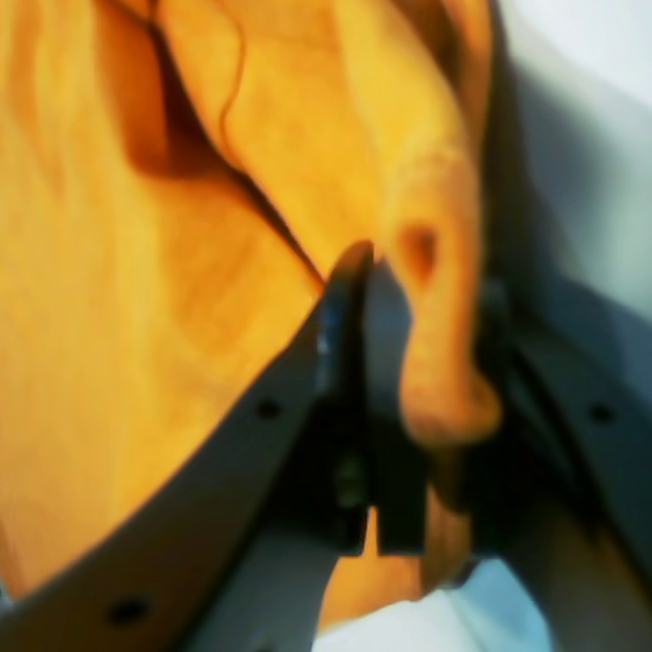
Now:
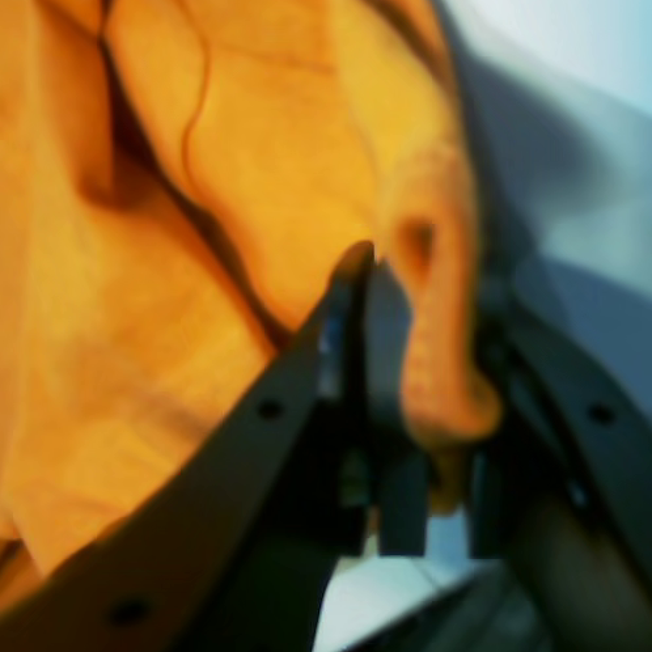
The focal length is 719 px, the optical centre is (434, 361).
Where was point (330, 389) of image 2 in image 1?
on the gripper
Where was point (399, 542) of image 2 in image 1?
on the gripper
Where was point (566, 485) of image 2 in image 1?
on the gripper
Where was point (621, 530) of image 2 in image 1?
on the gripper
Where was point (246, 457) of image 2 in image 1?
on the gripper
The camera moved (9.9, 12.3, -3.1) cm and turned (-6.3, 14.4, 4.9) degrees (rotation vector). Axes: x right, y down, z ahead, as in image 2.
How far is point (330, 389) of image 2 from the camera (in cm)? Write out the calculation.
Match in image 1: it moves with the camera, so can't triangulate
Depth by eye ≈ 8.9 cm
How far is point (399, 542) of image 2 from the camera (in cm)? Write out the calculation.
Match in image 1: it moves with the camera, so can't triangulate
Depth by eye ≈ 9.9 cm
